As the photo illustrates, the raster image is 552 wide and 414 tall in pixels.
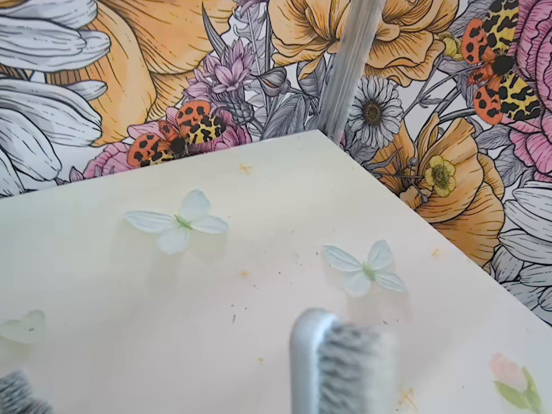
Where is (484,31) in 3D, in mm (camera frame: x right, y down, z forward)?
(290, -225, 516)

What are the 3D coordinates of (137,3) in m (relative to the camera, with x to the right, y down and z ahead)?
(-0.147, -0.206, 0.453)

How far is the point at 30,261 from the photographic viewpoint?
40.8 centimetres

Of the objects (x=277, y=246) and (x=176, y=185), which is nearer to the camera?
(x=277, y=246)

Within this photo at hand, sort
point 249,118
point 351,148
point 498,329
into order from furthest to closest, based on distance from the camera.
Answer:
point 351,148, point 249,118, point 498,329

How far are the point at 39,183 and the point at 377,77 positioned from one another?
532mm

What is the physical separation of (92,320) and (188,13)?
347 mm

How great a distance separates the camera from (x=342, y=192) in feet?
1.971

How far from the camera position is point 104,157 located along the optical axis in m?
0.535

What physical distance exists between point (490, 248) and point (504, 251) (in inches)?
0.88

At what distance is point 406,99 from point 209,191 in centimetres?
35.9

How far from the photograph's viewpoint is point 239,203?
536 mm

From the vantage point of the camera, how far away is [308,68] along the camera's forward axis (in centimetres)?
66.8

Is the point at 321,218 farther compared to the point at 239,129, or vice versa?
the point at 239,129

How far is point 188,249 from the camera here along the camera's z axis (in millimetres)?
459

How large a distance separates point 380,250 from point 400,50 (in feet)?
1.053

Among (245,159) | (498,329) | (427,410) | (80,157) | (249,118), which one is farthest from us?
(249,118)

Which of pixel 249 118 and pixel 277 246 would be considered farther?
pixel 249 118

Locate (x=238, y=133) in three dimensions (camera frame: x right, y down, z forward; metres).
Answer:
(-0.058, -0.113, 0.659)

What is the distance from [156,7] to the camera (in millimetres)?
467

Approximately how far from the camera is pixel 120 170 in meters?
0.563

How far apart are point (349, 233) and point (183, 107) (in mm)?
286

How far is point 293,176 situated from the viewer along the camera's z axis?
1.988 ft
